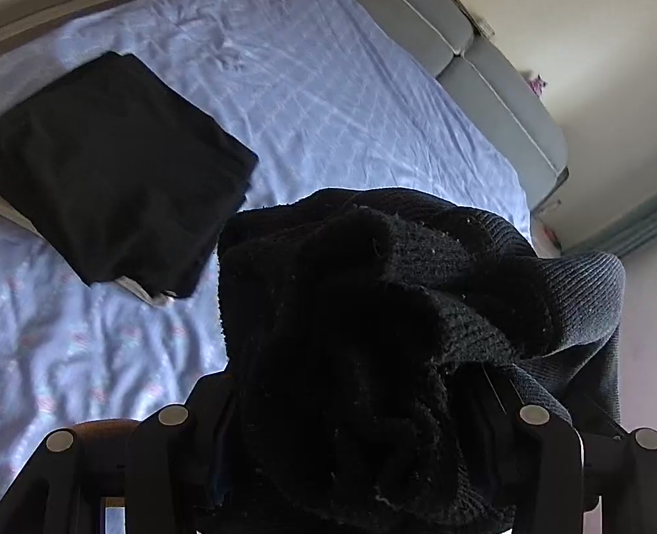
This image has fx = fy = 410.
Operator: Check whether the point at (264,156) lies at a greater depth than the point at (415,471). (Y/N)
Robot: Y
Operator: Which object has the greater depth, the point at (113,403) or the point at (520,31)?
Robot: the point at (520,31)
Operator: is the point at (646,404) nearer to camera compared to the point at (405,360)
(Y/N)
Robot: N
